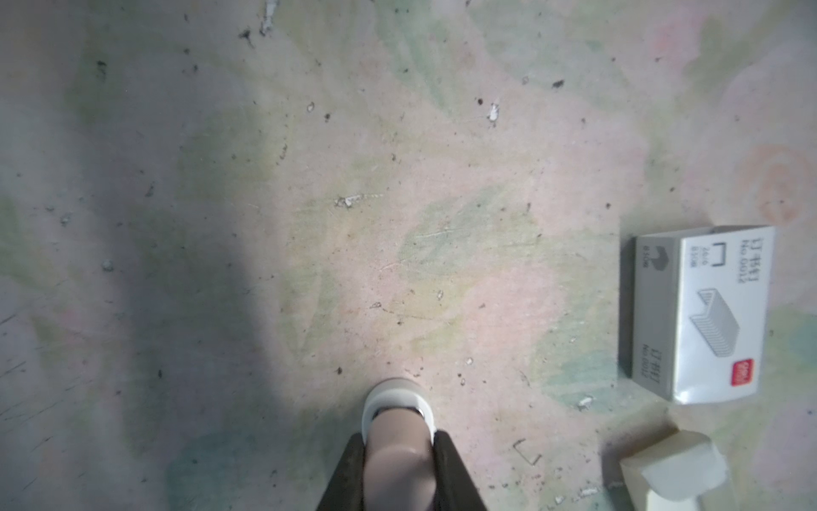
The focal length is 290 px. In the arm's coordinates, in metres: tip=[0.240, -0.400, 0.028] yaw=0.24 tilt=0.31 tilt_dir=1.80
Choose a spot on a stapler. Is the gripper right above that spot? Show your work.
Stapler: at (397, 425)
Spot straight below the gripper: (395, 443)
Error right in the image: about 0.001 m
Error up in the image: about 0.011 m
Image right, in the arm's axes = (cos(yaw), sin(yaw)) = (cos(0.24), sin(0.24)) = (0.971, 0.238)
Image up, in the arm's axes = (-sin(yaw), cos(yaw)) = (-0.238, 0.971)
Move = error right * image right + error up * image up = 0.001 * (0.971, 0.238) + 0.011 * (-0.238, 0.971) = (-0.002, 0.011) m
Target = tip + move = (0.240, -0.400) + (-0.002, 0.011) = (0.238, -0.389) m
Distance to move = sqrt((-0.002)^2 + 0.011^2) = 0.011 m
Lined up (within 0.02 m)? 0.011 < 0.02, so yes
